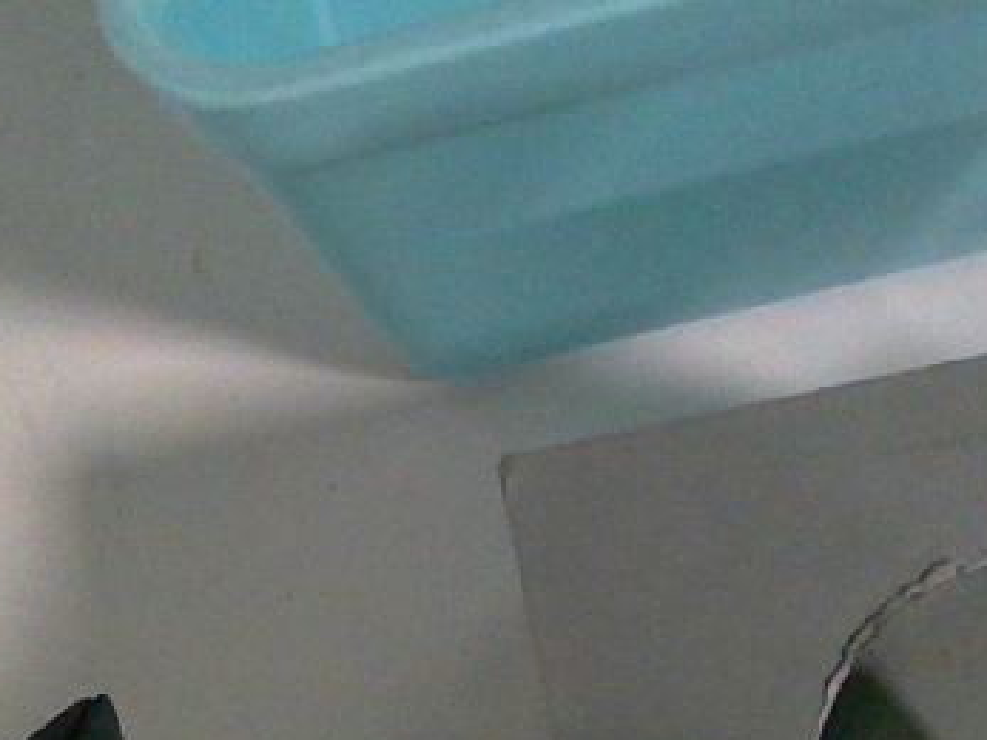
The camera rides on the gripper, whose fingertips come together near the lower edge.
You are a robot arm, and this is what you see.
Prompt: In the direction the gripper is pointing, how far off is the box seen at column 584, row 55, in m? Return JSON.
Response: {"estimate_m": 0.026}

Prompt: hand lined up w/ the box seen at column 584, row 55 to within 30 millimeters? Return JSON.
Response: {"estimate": false}

